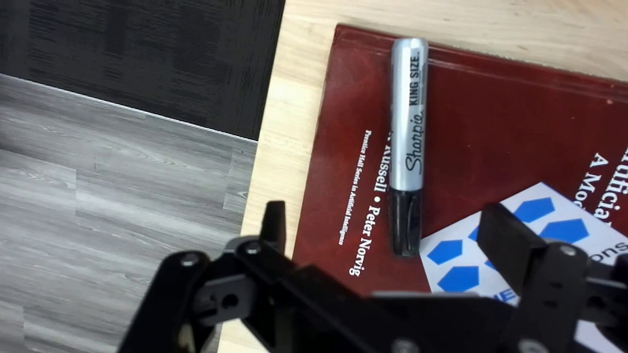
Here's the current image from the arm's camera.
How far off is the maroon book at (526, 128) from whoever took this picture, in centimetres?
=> Seen from the camera, the maroon book at (526, 128) lies at a depth of 22.6 cm.
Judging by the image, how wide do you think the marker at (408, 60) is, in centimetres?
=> The marker at (408, 60) has a width of 2.0 cm.
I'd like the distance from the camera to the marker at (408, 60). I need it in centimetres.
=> The marker at (408, 60) lies at roughly 20.2 cm from the camera.
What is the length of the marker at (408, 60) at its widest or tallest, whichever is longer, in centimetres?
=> Based on the photo, the length of the marker at (408, 60) is estimated at 13.7 cm.
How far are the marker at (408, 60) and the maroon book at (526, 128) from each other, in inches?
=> The distance of the marker at (408, 60) from the maroon book at (526, 128) is about 3.6 in.
